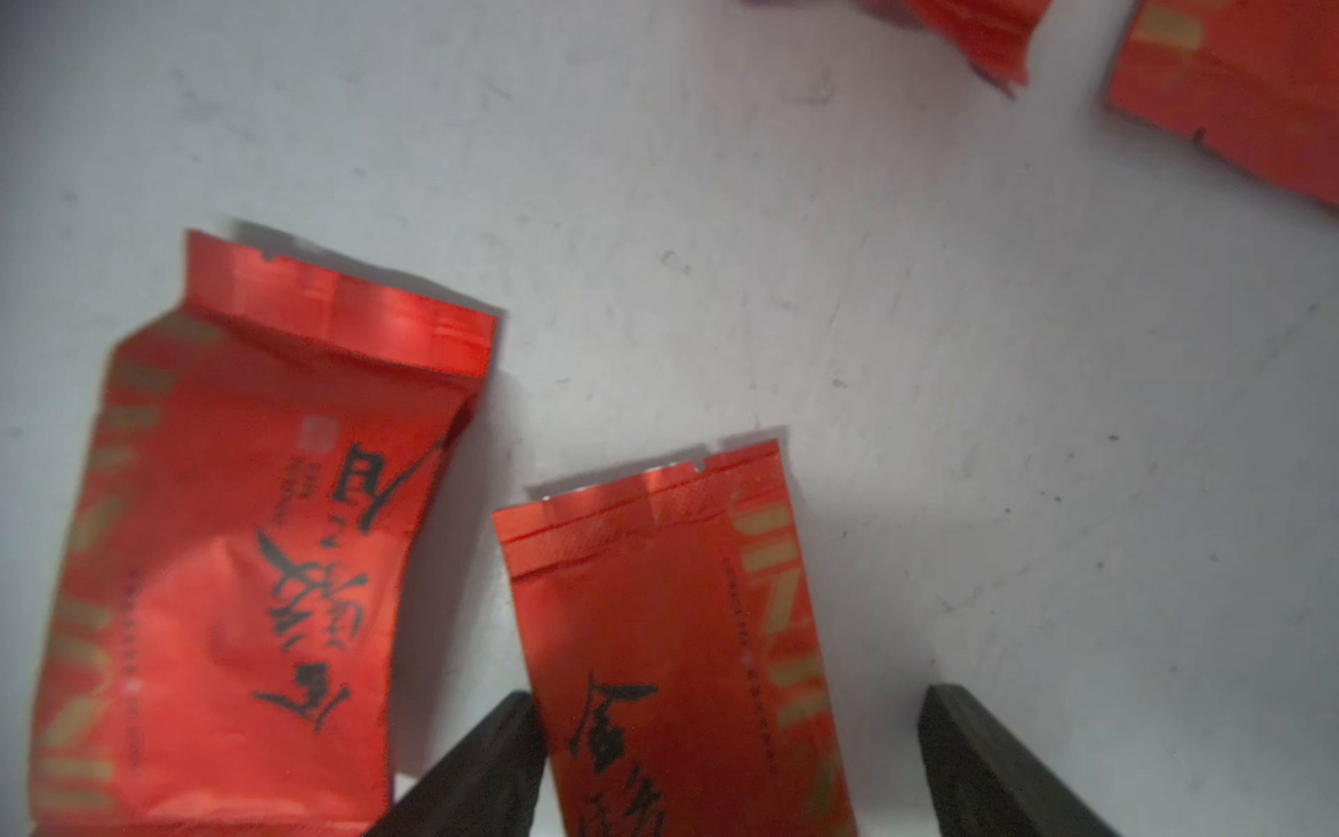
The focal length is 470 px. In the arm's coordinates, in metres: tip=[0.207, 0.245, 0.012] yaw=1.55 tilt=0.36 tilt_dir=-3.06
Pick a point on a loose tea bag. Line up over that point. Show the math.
Loose tea bag: at (673, 616)
Where the gripper would land: (693, 698)
Offset right in the image ~ -0.003 m
Offset up in the image ~ 0.022 m
Image right, in the arm's axes = (cos(yaw), sin(yaw)) = (cos(1.55), sin(1.55)) = (0.021, 1.000)
Image up, in the arm's axes = (-sin(yaw), cos(yaw)) = (-1.000, 0.021)
Move = offset right * image right + offset up * image up = -0.003 * (0.021, 1.000) + 0.022 * (-1.000, 0.021) = (-0.022, -0.003) m
New position = tip + move = (0.207, 0.245) + (-0.022, -0.003) = (0.185, 0.242) m
Distance to move = sqrt((-0.022)**2 + (-0.003)**2) = 0.022 m
Lined up already (within 0.02 m)? 0.022 >= 0.02, so no
